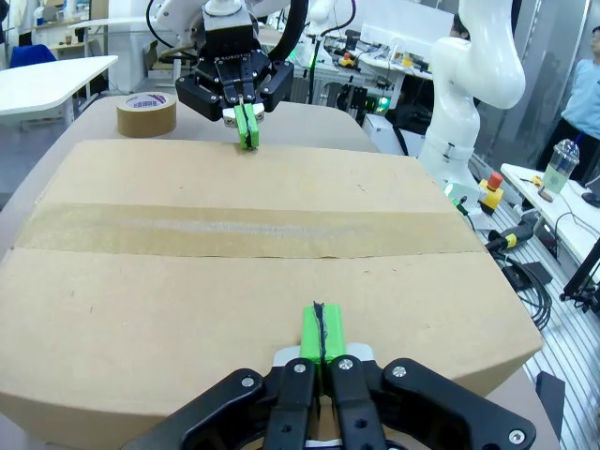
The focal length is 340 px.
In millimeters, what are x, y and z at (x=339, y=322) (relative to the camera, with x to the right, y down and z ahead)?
(14, 33, 131)

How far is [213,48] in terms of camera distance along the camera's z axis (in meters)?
0.296

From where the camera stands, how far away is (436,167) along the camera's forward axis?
672 mm

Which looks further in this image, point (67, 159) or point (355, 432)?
point (67, 159)

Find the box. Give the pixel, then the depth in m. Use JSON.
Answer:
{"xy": [233, 282], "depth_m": 0.167}

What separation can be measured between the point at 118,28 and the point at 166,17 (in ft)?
10.769

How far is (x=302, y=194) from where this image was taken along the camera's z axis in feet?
0.772

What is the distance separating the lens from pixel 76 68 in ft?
2.772

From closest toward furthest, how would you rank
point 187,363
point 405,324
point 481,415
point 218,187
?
point 481,415, point 187,363, point 405,324, point 218,187

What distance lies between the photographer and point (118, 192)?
20.4 centimetres

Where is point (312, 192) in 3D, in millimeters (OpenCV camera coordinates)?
(6, -33, 239)

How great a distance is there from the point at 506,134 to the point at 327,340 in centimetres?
328.3

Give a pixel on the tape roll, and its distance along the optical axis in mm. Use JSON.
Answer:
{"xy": [148, 113], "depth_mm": 477}

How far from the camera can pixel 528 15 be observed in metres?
2.035

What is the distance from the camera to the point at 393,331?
16.1 centimetres

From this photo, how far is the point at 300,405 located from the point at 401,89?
2.385 metres

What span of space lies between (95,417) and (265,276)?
0.109 meters

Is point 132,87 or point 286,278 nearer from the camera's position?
point 286,278

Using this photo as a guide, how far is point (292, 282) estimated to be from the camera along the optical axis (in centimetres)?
17.4
